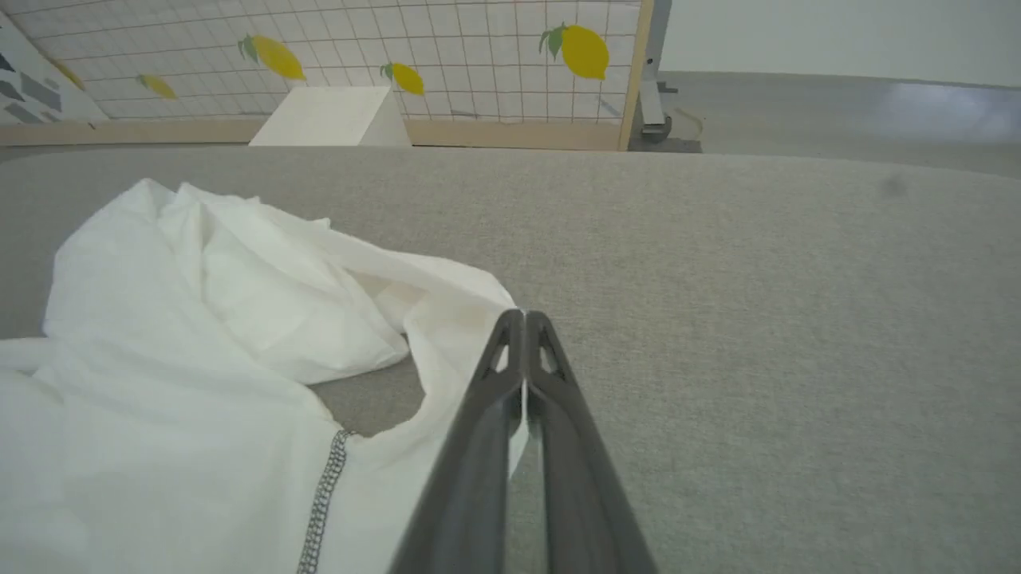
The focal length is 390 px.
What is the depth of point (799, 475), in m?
0.152
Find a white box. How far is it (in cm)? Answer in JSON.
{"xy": [328, 115], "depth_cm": 74.3}
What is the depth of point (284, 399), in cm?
18.0
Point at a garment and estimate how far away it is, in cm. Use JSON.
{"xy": [200, 319], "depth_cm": 19.3}
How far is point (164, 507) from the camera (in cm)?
15.6
